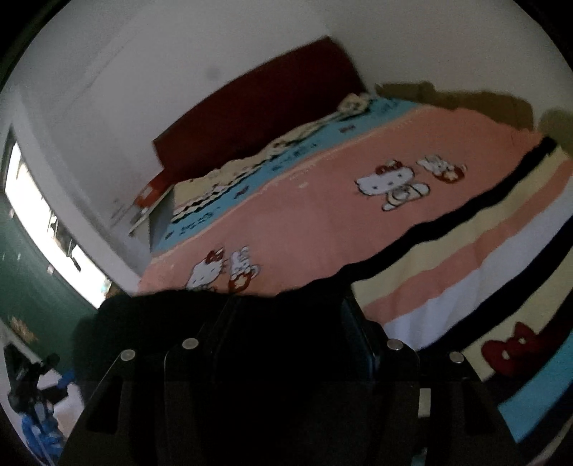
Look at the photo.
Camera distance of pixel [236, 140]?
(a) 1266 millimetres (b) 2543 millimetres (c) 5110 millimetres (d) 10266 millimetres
(a)
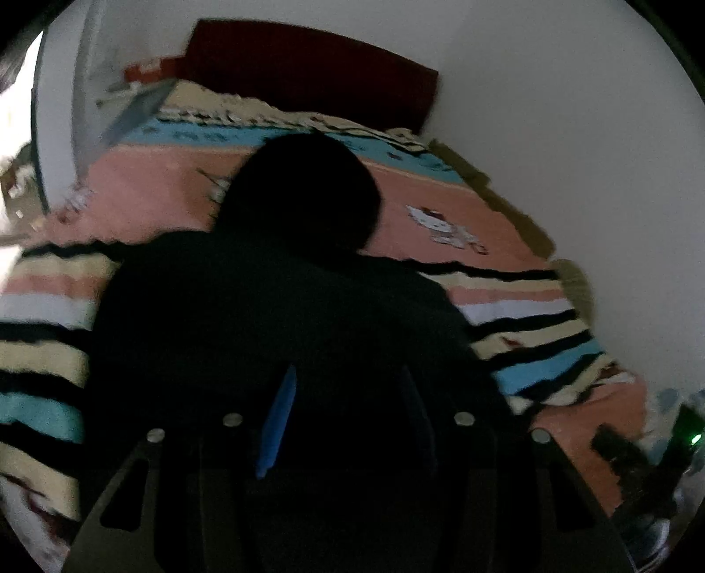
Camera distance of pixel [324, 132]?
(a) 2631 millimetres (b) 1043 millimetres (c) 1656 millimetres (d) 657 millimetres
(b)
